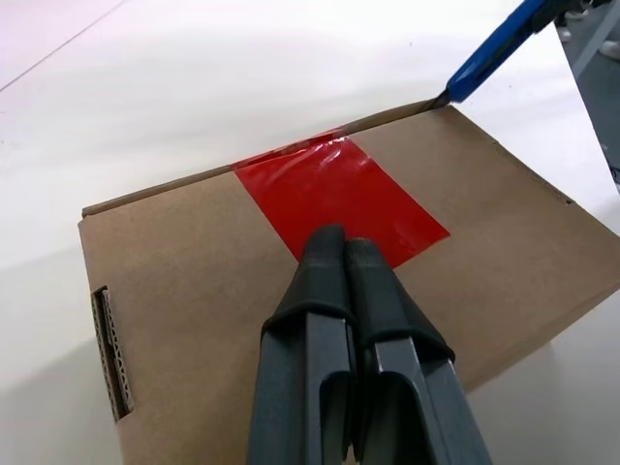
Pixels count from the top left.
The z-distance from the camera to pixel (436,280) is 11.0 centimeters.
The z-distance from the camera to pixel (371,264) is 8.1 centimeters.
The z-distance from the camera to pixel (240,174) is 13.4 centimeters.
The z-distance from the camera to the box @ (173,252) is 11.2 centimeters.
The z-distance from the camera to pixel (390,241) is 11.9 centimeters.
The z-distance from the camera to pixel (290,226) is 12.1 centimeters.
